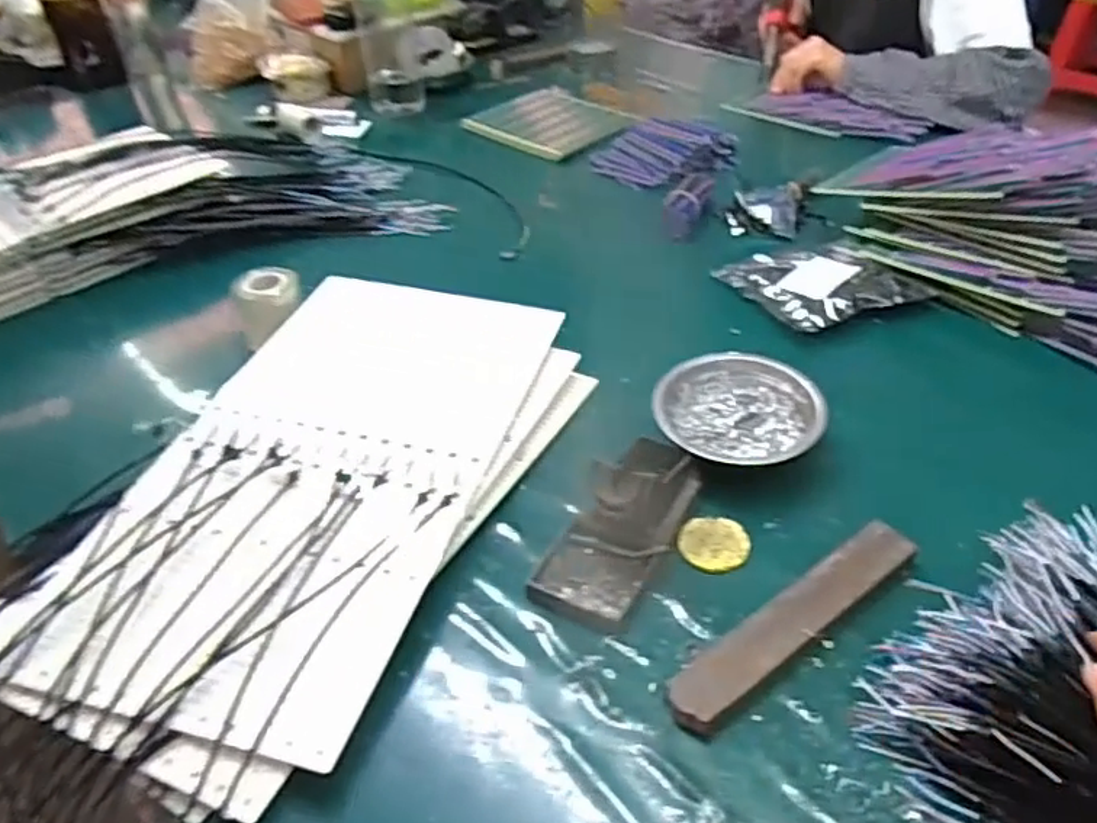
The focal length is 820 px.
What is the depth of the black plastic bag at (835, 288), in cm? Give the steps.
Endpoints: (711, 274), (933, 298)
Real span ~ 21.9 cm
Span in pixels = sqrt((933 - 711)**2 + (298 - 274)**2) = 223 px
Distance from the camera = focal length * real span / span in pixels = 820 * 21.9 / 223 = 80.5 cm
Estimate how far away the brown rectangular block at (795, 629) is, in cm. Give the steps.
Endpoints: (674, 718), (895, 529)
Real span ~ 18.2 cm
Span in pixels = sqrt((895 - 674)**2 + (718 - 529)**2) = 291 px
Distance from the camera = focal length * real span / span in pixels = 820 * 18.2 / 291 = 51.3 cm
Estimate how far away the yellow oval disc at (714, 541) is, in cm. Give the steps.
Endpoints: (676, 545), (751, 545)
Real span ~ 5.2 cm
Span in pixels = 751 - 676 = 75 px
Distance from the camera = focal length * real span / span in pixels = 820 * 5.2 / 75 = 56.9 cm
